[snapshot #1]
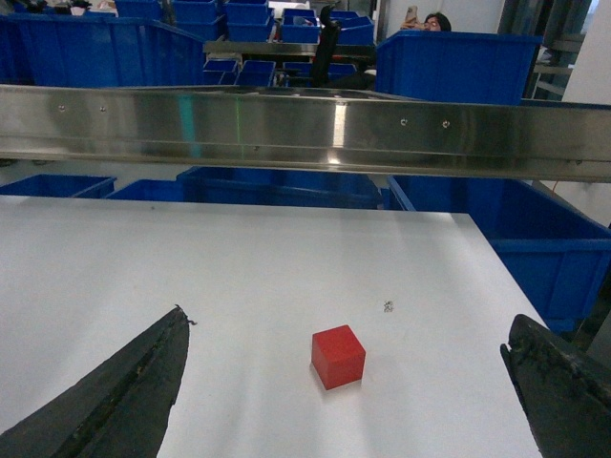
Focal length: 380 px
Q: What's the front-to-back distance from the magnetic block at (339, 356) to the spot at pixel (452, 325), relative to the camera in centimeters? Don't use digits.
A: eight centimetres
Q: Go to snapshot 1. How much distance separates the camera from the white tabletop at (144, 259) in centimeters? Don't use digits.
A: forty-nine centimetres
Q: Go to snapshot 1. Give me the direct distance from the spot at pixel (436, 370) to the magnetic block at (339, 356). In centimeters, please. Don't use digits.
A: ten centimetres
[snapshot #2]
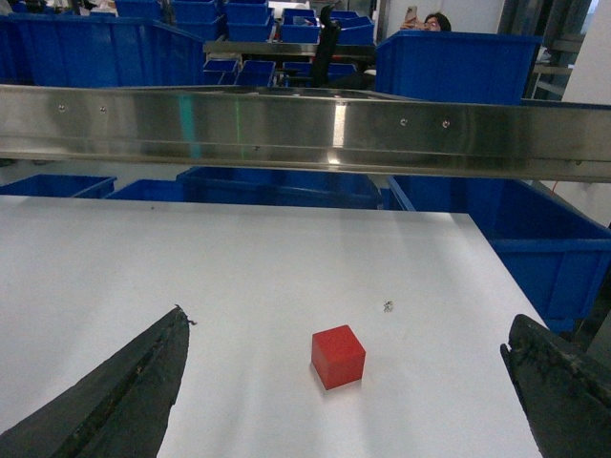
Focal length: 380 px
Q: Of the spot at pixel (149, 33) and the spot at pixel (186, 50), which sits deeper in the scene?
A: the spot at pixel (186, 50)
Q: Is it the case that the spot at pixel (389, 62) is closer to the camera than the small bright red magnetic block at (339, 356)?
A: no
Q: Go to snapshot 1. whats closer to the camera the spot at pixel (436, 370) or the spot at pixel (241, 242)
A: the spot at pixel (436, 370)
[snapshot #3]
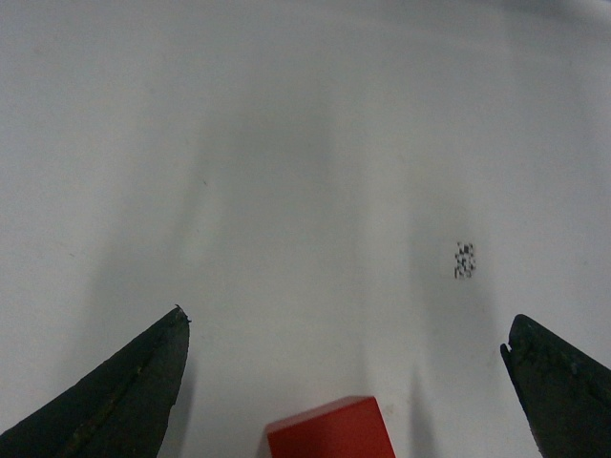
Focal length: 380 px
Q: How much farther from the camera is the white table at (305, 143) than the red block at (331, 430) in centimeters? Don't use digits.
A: seven centimetres
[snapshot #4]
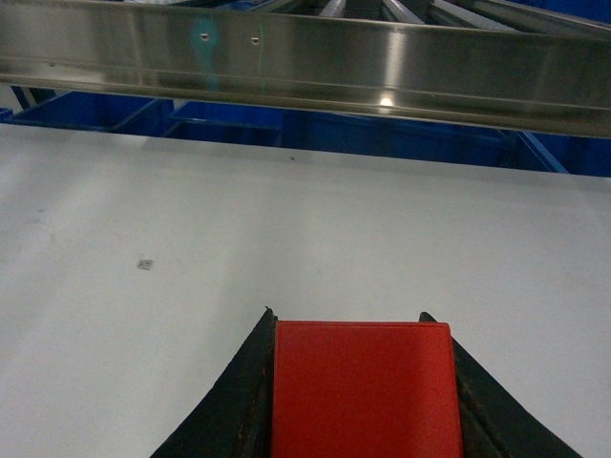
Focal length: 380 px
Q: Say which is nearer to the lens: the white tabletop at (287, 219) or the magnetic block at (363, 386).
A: the magnetic block
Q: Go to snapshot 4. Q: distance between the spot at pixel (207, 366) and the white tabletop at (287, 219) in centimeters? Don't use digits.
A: nineteen centimetres
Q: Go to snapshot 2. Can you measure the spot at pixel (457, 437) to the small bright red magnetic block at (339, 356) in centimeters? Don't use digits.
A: eleven centimetres
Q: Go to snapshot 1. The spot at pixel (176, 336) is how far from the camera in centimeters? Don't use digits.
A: nine centimetres
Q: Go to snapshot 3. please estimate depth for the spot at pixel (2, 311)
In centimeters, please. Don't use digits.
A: fourteen centimetres
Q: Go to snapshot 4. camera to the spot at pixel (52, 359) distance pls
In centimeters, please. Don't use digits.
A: thirty-one centimetres
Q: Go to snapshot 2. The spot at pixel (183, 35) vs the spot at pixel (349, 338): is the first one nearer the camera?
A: no
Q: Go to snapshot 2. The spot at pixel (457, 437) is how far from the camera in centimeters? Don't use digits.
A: twenty-nine centimetres
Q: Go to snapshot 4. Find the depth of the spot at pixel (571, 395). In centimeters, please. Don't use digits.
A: thirty centimetres
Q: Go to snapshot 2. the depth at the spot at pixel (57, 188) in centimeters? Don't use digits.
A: one hundred fifty-nine centimetres
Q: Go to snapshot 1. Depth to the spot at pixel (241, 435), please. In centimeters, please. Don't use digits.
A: twenty-nine centimetres
